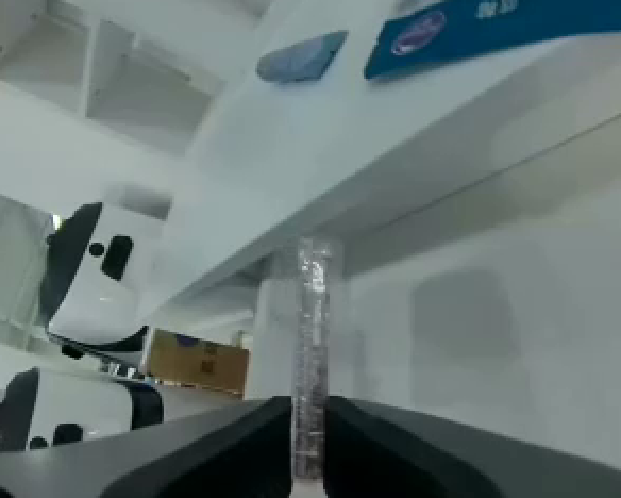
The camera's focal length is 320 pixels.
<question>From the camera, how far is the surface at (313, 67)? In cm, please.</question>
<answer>18.3cm</answer>
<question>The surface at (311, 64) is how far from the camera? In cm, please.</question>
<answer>18.5cm</answer>
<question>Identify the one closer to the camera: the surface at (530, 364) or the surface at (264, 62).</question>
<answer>the surface at (530, 364)</answer>
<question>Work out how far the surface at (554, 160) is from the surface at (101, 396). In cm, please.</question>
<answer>116.7cm</answer>
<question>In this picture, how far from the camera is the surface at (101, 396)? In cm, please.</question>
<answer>84.6cm</answer>
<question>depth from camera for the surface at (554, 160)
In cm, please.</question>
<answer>17.2cm</answer>
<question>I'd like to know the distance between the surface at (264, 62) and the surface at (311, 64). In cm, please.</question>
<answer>8.1cm</answer>
